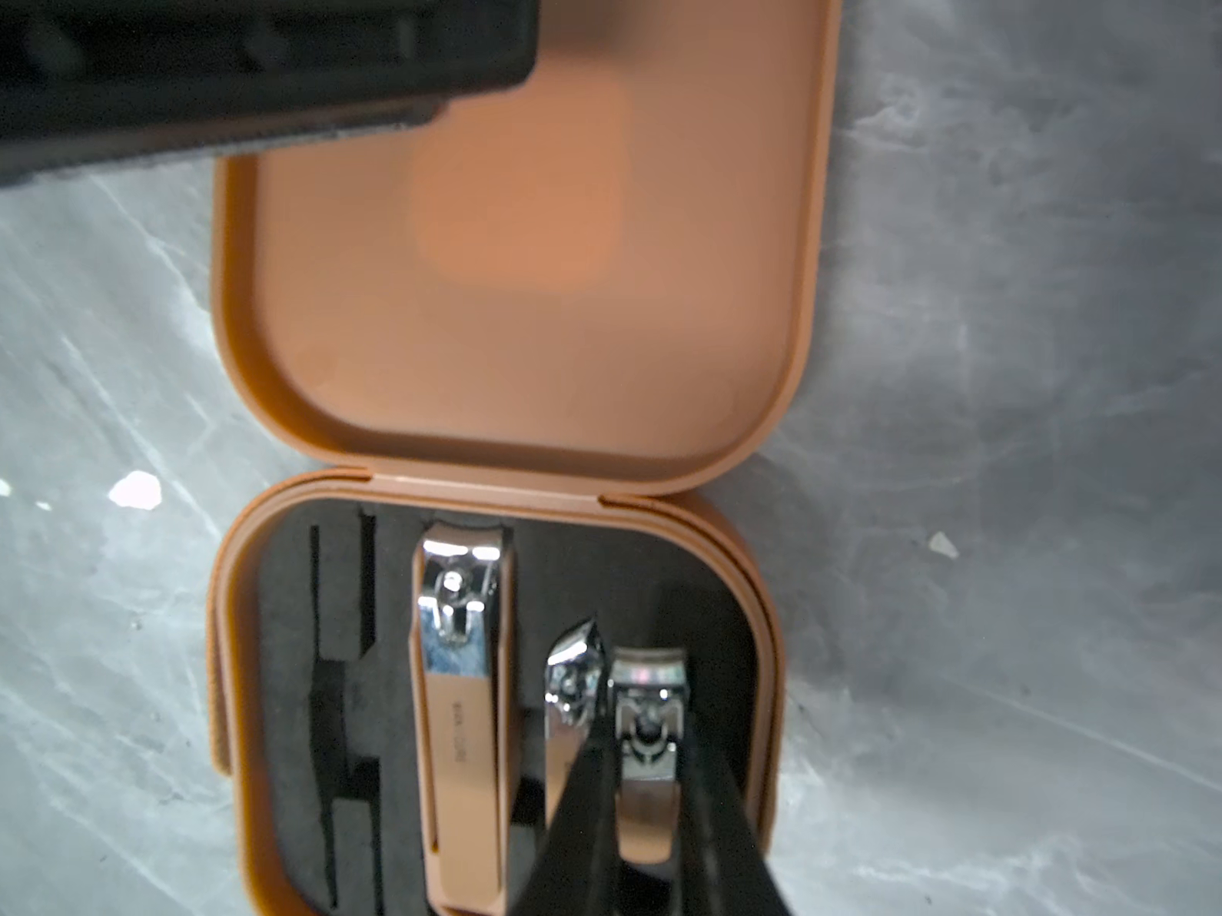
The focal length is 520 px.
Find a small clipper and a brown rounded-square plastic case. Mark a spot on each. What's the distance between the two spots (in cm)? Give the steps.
Small clipper: pixel (464, 559), depth ≈ 9.6 cm
Brown rounded-square plastic case: pixel (515, 299), depth ≈ 10.1 cm
Offset in the image plane ≈ 4.7 cm
Depth offset = 10.1 - 9.6 = 0.5 cm
Straight-line distance = √(offset in the image plane² + depth offset²) = √(4.7² + 0.5²) = 4.7 cm
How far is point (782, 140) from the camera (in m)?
0.093
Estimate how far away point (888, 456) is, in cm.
10.1
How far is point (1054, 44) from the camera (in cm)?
8.7
